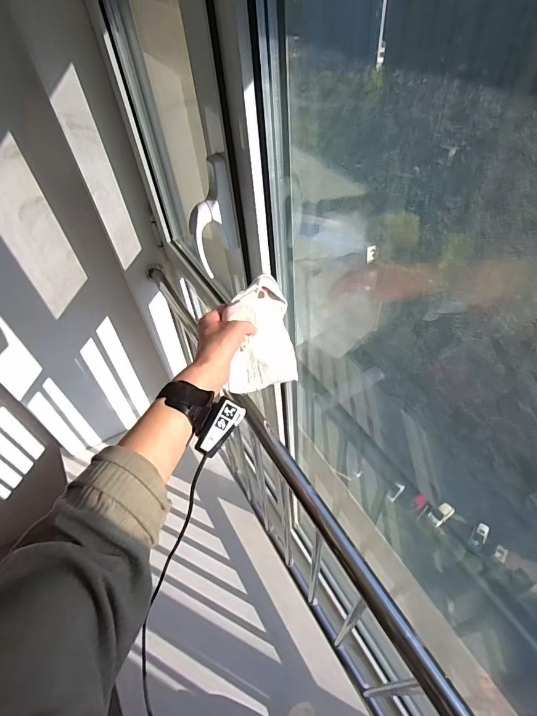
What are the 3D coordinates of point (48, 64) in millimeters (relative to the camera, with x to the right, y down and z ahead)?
(-447, -598, 805)

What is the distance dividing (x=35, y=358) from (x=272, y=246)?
45.21 inches

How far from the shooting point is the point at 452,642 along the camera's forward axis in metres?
1.096

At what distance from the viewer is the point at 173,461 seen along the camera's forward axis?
0.409 meters

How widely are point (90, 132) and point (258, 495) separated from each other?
1.150m

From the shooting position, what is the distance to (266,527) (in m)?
1.286

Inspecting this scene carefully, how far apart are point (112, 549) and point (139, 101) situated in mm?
878

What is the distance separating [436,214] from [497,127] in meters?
0.075

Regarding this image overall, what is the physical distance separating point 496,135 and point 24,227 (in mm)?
1198

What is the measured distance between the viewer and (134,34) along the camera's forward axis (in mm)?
754

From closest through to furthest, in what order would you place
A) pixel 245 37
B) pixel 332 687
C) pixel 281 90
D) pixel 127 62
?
pixel 245 37, pixel 281 90, pixel 127 62, pixel 332 687

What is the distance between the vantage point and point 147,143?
88.8cm

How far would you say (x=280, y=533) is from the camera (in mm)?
1259

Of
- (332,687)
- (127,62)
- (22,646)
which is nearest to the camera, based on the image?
(22,646)

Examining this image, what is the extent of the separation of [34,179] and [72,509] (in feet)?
3.372

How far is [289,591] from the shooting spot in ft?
3.985

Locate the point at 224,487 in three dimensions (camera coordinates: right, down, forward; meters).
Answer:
(-0.173, 0.517, 1.497)

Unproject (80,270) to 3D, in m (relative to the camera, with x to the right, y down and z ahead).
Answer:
(-0.598, -0.278, 1.235)

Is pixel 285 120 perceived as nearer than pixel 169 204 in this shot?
Yes

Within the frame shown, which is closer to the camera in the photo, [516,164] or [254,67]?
[516,164]

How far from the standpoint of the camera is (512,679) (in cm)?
97.3

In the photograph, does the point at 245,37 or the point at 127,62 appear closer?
the point at 245,37

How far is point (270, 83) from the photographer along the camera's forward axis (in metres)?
0.407
